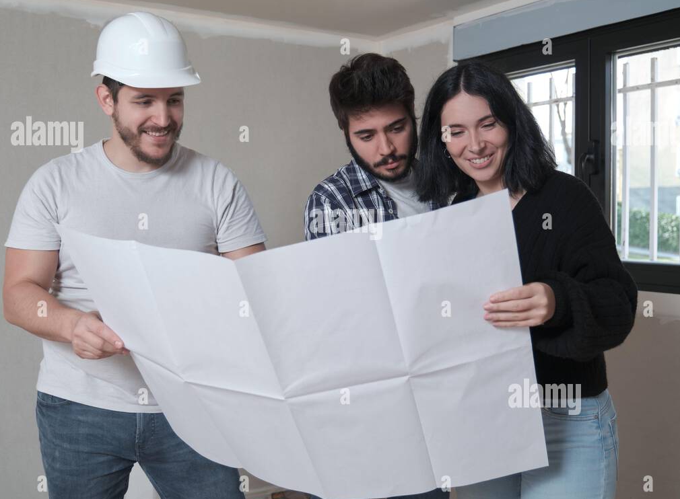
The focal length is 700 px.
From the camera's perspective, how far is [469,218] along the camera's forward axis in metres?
0.85

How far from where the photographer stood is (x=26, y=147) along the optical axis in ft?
9.43

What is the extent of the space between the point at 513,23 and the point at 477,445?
7.80 feet

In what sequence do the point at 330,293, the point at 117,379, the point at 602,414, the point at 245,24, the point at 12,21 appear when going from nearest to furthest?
the point at 330,293
the point at 602,414
the point at 117,379
the point at 12,21
the point at 245,24

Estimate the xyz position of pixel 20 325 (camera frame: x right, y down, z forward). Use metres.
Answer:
(-0.59, 0.14, 1.30)

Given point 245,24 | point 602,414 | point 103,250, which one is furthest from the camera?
point 245,24

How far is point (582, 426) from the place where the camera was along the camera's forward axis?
118 cm

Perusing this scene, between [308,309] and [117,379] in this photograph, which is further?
[117,379]

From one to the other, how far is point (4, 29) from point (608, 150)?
2423 mm

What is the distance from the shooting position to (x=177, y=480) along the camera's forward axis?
1472 millimetres

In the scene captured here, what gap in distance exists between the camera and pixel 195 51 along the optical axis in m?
3.21

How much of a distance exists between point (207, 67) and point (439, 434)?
265 centimetres

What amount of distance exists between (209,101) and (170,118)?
6.26 ft

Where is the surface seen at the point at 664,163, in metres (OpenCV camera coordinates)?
(2.79, -0.74, 6.01)

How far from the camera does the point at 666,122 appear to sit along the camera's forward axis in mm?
5312

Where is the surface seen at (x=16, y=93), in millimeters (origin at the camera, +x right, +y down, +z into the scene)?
(-1301, -630, 2834)

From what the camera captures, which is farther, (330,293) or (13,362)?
(13,362)

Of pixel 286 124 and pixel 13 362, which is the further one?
pixel 286 124

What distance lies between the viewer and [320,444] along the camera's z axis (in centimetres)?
95

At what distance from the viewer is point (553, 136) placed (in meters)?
3.12

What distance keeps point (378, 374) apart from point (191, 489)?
75cm

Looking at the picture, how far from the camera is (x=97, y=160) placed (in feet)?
4.80

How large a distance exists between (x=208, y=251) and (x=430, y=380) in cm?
74
